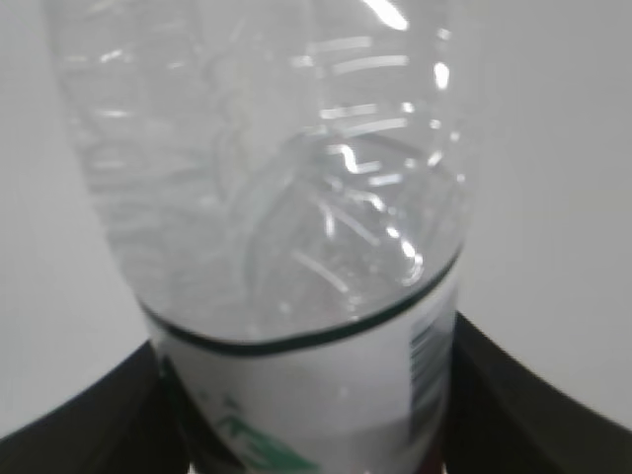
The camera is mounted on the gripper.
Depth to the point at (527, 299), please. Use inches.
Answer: 12.0
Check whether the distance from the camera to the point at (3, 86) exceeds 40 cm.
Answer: No.
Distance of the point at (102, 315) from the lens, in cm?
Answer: 36.9
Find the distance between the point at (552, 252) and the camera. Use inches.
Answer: 12.2
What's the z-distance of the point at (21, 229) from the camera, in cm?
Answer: 32.8
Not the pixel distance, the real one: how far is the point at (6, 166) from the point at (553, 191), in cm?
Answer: 35.6
